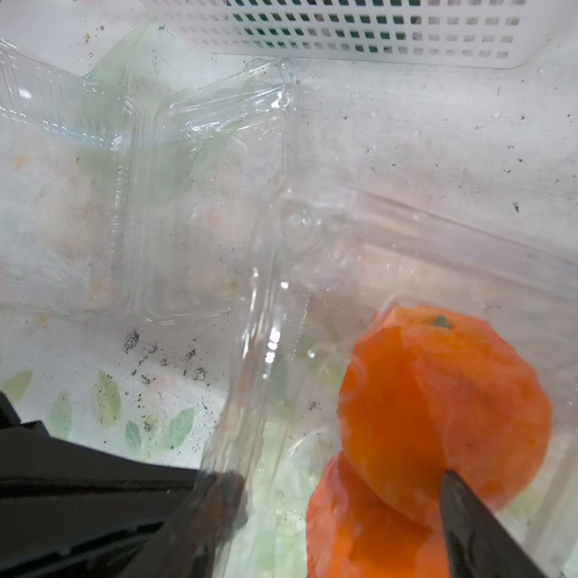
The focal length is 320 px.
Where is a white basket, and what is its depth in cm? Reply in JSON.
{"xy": [466, 32], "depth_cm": 20.1}
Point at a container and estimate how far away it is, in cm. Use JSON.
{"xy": [16, 147], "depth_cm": 33.9}
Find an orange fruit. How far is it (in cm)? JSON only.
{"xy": [363, 540], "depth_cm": 10.6}
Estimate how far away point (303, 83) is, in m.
0.264
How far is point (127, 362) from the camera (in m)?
0.260
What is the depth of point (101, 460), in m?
0.104
